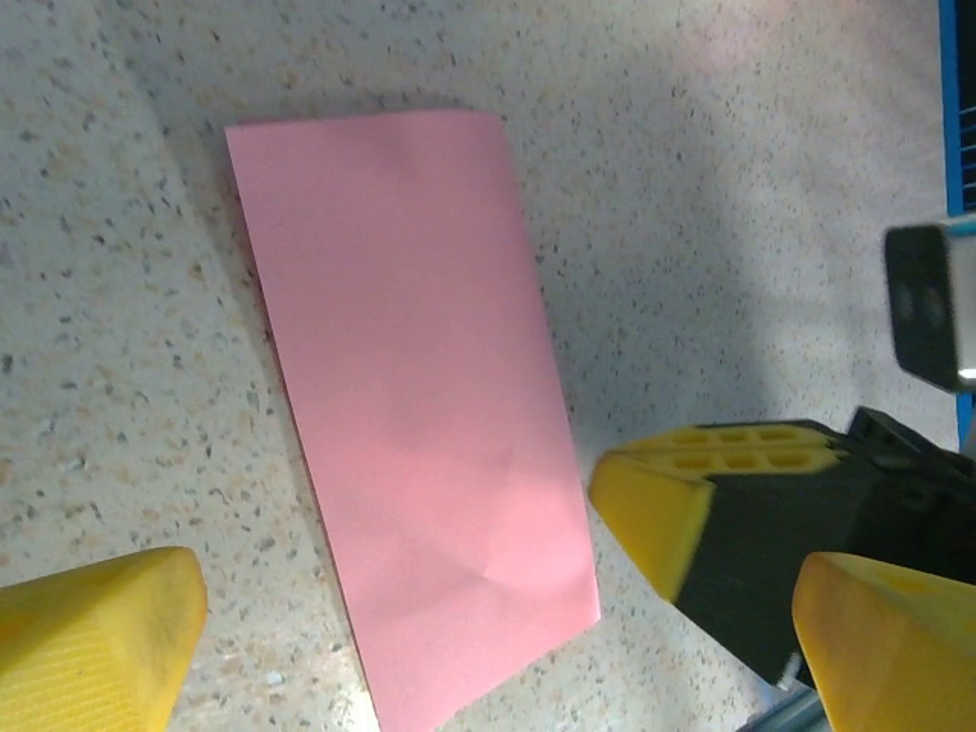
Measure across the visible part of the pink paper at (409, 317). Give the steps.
True size: about 20.1 cm
Opposite edges: (361, 117), (497, 684)
Size in the image = sqrt((497 - 361)^2 + (684 - 117)^2) = 583 px
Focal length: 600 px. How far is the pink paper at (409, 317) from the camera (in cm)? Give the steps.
Distance from the camera = focal length * true size / size in the image = 600 * 20.1 / 583 = 20.7 cm
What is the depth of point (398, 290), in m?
0.196
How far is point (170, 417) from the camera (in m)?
0.155
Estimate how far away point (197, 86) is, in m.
0.161
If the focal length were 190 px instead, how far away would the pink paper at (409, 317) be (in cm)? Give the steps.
Distance from the camera = focal length * true size / size in the image = 190 * 20.1 / 583 = 6.6 cm
